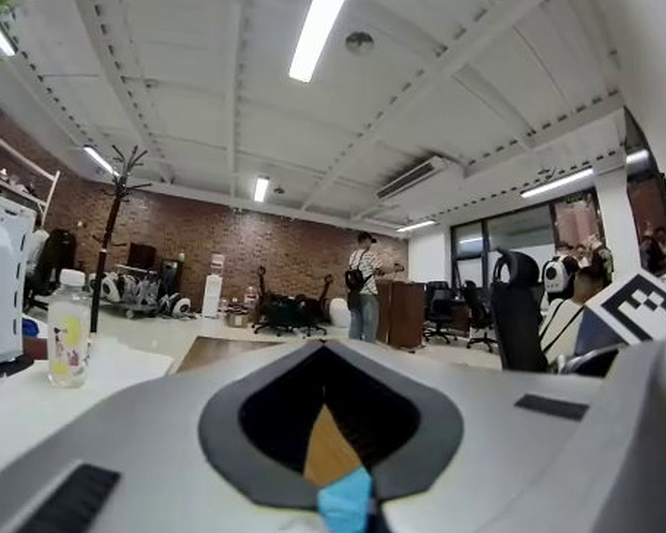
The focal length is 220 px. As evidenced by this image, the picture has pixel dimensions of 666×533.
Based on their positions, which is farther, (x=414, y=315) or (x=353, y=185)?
(x=353, y=185)

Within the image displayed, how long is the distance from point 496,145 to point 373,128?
177.3 centimetres

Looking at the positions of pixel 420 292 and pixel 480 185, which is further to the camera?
pixel 480 185

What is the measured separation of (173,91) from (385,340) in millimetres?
4075

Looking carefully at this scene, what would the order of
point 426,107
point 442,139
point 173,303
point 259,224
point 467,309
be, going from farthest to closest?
1. point 259,224
2. point 467,309
3. point 173,303
4. point 442,139
5. point 426,107

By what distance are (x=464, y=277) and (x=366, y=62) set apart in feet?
16.045

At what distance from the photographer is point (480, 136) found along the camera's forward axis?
223.5 centimetres

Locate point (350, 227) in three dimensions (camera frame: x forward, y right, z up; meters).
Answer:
(5.406, 0.446, 0.958)

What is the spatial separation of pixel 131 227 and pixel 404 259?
6.486 m

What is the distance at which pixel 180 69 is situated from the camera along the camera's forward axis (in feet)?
4.415

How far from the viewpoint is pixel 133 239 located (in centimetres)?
342.3

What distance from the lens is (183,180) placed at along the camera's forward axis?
149.28 inches

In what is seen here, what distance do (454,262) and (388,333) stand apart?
3.210m

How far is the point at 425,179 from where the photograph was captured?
9.629ft

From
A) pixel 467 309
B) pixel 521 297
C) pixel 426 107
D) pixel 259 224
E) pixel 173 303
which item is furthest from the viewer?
pixel 259 224

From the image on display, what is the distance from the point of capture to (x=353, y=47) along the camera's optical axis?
3.355ft

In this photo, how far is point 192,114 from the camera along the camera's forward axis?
2030mm

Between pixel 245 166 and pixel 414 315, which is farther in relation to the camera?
pixel 245 166

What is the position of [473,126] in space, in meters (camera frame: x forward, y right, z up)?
(2.077, 1.722, 1.601)

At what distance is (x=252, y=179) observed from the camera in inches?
147.76

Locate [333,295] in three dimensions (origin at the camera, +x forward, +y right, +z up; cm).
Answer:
(521.1, 0.6, -67.2)

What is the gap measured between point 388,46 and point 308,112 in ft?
3.805

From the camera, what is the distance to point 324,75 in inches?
62.61
